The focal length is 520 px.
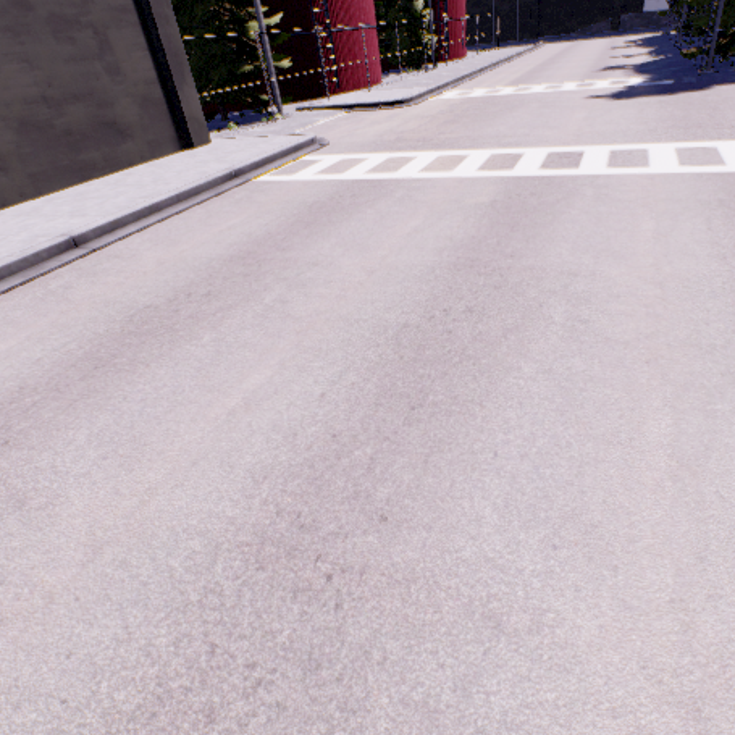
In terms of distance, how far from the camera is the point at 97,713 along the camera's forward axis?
8.89 feet

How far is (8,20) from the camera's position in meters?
12.9

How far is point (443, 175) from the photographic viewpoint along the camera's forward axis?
1199 cm

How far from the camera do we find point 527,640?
103 inches

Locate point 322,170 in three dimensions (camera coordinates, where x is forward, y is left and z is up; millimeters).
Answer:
(14006, 1088, 5034)

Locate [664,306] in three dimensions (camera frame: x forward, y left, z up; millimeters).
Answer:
(5510, -3308, 669)

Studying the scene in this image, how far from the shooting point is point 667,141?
483 inches

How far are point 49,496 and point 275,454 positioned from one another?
1.79 meters

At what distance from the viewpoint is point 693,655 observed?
240 cm

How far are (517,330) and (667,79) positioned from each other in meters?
22.8

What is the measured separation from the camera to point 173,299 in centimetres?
758

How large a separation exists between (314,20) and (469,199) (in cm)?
2363

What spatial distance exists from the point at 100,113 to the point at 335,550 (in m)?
15.6

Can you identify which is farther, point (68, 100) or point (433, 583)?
point (68, 100)

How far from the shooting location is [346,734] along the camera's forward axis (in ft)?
7.85

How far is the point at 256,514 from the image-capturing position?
148 inches

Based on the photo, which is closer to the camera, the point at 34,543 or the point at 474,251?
the point at 34,543

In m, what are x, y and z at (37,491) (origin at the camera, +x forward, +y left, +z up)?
(4.37, 2.63, -1.02)

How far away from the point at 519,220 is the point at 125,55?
13.0m

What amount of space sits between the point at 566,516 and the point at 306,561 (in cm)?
175

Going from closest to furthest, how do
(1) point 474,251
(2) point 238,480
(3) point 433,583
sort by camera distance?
(3) point 433,583
(2) point 238,480
(1) point 474,251

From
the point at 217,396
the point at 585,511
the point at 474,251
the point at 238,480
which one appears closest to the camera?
the point at 585,511
